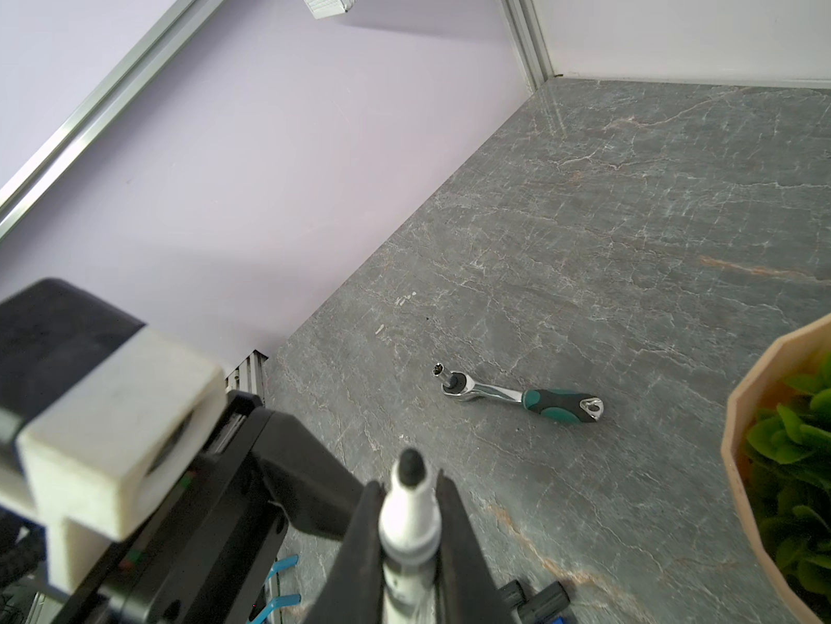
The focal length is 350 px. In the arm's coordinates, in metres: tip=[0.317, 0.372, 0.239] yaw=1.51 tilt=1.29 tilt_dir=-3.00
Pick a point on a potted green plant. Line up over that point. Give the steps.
Potted green plant: pixel (819, 459)
Spot straight below the gripper: (595, 588)
Offset right in the picture ≈ 0.117 m
Offset up in the picture ≈ 0.023 m
Picture right, in the arm's axes = (cos(yaw), sin(yaw)) = (cos(1.51), sin(1.51)) = (0.061, 0.998)
Picture up, in the arm's axes = (-sin(yaw), cos(yaw)) = (-0.998, 0.061)
Move = offset right × picture right + offset up × picture up = 0.117 × (0.061, 0.998) + 0.023 × (-0.998, 0.061) = (-0.016, 0.118) m
Goal = tip + move = (0.317, 0.372) + (-0.016, 0.118) = (0.301, 0.490) m
Distance to move = √((-0.016)² + 0.118²) = 0.119 m
Lined up before moving (within 0.02 m)? 0.119 ≥ 0.02, so no
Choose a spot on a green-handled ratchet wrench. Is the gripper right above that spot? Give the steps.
Green-handled ratchet wrench: pixel (525, 399)
Spot straight below the gripper: (595, 588)
Offset right in the picture ≈ -0.011 m
Offset up in the picture ≈ 0.126 m
Picture right, in the arm's axes = (cos(yaw), sin(yaw)) = (cos(1.51), sin(1.51)) = (0.061, 0.998)
Picture up, in the arm's axes = (-sin(yaw), cos(yaw)) = (-0.998, 0.061)
Move = offset right × picture right + offset up × picture up = -0.011 × (0.061, 0.998) + 0.126 × (-0.998, 0.061) = (-0.126, -0.003) m
Goal = tip + move = (0.317, 0.372) + (-0.126, -0.003) = (0.191, 0.369) m
Distance to move = √((-0.126)² + (-0.003)²) = 0.126 m
Lined up (within 0.02 m)? 0.126 ≥ 0.02, so no
